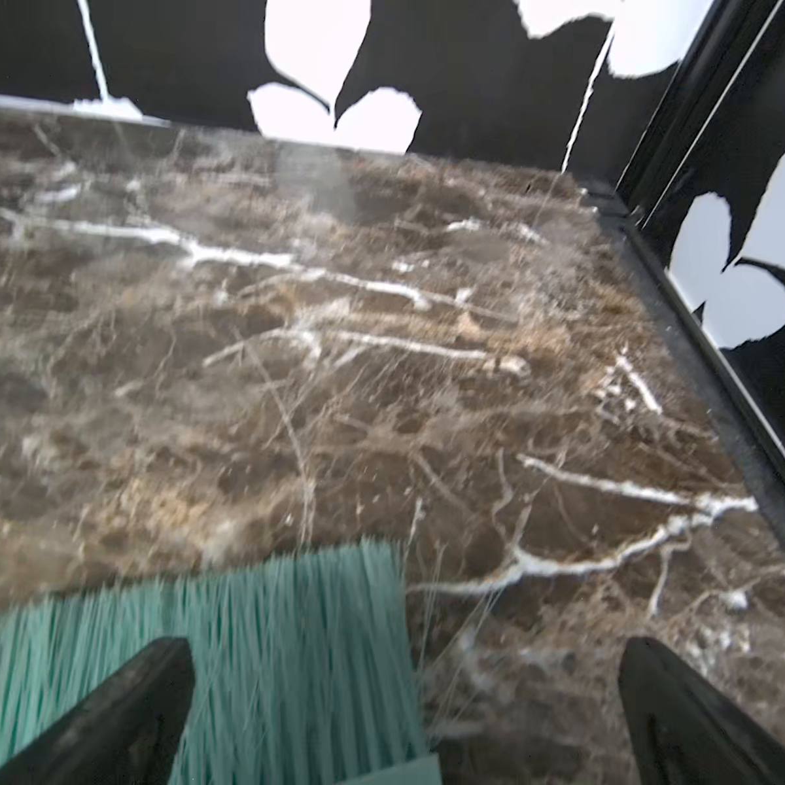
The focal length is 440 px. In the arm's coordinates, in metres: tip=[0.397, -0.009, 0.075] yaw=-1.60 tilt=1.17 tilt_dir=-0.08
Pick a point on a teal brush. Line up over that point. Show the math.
Teal brush: pixel (294, 628)
Where the gripper would land: (379, 704)
Offset right in the image ≈ -0.031 m
Offset up in the image ≈ 0.020 m
Image right, in the arm's axes = (cos(yaw), sin(yaw)) = (cos(-1.60), sin(-1.60)) = (-0.029, -1.000)
Image up, in the arm's axes = (-sin(yaw), cos(yaw)) = (1.000, -0.029)
Move = offset right × image right + offset up × image up = -0.031 × (-0.029, -1.000) + 0.020 × (1.000, -0.029) = (0.021, 0.030) m
New position = tip + move = (0.397, -0.009) + (0.021, 0.030) = (0.418, 0.021) m
Distance to move = √(0.021² + 0.030²) = 0.037 m
Lined up before moving (within 0.02 m)? 0.037 ≥ 0.02, so no
